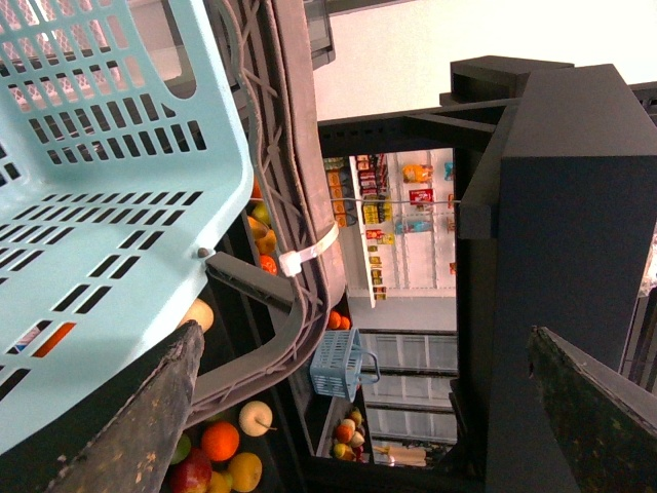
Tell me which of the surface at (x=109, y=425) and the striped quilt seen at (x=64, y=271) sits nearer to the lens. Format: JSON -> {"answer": null}
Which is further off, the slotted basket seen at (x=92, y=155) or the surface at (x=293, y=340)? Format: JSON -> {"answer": "slotted basket seen at (x=92, y=155)"}
